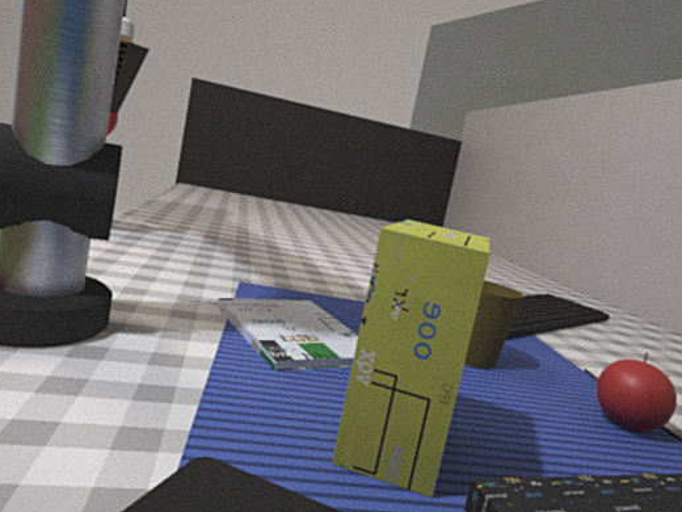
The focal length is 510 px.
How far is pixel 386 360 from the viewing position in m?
0.310

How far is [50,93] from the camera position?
1.239 ft

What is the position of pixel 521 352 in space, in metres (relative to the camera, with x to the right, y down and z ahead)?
(0.230, 0.122, 0.645)

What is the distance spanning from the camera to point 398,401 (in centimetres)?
31.1

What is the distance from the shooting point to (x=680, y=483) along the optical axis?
303mm

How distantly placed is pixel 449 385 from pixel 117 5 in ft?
1.161

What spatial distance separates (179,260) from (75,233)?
348 millimetres

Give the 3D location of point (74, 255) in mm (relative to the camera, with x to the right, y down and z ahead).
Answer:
(-218, -1, 433)

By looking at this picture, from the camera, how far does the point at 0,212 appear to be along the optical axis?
0.397 m

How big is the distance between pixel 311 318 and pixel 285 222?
88.6 centimetres

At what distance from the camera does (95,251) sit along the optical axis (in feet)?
2.406

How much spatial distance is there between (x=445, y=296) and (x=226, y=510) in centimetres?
15.8

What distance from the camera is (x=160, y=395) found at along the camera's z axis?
37.6 cm

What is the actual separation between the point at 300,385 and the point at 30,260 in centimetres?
23.4

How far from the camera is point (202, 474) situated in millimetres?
283

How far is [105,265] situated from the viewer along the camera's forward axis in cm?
67.3

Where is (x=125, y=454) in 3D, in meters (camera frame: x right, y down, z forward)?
(-0.122, 0.113, 0.303)

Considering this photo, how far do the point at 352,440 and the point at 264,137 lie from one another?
5.851 ft
